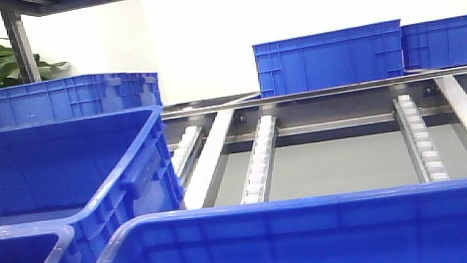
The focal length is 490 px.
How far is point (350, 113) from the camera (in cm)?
106.4
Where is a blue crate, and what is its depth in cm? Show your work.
Pixel: (365, 53)
Opposite edges: (258, 71), (400, 47)
Span in the image = sqrt((400 - 258)^2 + (71 - 47)^2) = 144 px
Actual span: about 38.7 cm
Distance = focal length * actual span / span in the image = 490 * 38.7 / 144 = 131.7 cm
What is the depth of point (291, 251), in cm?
46.6
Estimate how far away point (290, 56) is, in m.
1.333
